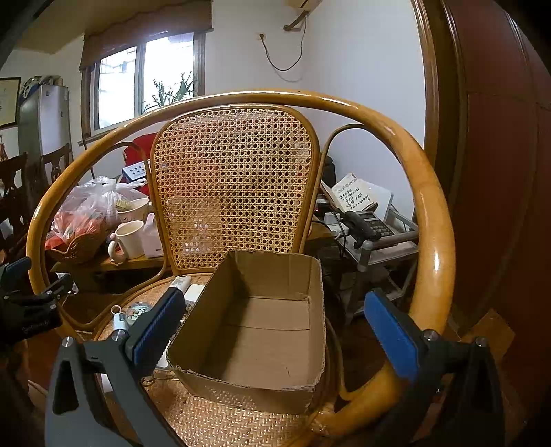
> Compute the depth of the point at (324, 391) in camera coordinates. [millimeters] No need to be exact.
225mm
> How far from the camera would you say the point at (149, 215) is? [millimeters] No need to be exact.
608mm
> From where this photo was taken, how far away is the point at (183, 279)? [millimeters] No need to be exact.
408mm
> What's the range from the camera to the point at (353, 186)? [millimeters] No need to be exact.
974mm
